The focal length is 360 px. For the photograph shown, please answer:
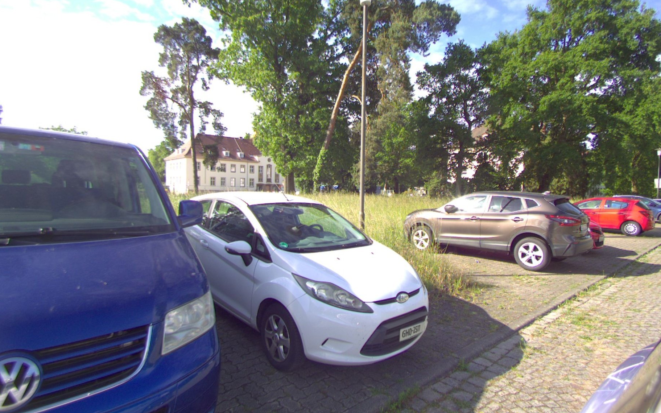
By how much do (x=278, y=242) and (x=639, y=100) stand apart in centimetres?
5203

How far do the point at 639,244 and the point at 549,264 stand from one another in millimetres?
6485

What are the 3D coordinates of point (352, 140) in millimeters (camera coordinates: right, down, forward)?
(1988, -5607, 31517)

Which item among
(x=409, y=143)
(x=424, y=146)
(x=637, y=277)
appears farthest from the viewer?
(x=409, y=143)

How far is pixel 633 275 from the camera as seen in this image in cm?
718

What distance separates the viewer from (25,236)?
67.8 inches

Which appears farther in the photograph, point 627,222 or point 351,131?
point 351,131

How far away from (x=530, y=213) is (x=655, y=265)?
344 cm

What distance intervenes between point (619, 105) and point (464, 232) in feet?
159

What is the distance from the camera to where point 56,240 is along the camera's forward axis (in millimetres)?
1759

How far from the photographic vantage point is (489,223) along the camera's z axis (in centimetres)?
807

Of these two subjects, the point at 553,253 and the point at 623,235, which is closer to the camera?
the point at 553,253

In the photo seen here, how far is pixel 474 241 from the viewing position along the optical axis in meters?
8.39

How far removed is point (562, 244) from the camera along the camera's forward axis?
23.6ft

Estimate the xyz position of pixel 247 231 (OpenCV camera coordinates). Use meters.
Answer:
(-1.10, 0.31, 4.77)

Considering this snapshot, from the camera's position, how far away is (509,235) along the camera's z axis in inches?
305

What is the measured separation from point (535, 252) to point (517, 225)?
0.62 meters

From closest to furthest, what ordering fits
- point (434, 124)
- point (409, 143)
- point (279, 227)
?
1. point (279, 227)
2. point (434, 124)
3. point (409, 143)

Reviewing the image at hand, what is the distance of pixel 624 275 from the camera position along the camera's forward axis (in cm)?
715

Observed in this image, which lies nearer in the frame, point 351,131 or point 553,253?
point 553,253

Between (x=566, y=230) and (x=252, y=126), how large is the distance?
32.2 meters

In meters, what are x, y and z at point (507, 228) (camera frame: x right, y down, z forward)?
(3.81, 0.46, 7.79)

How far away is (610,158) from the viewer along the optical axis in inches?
1564
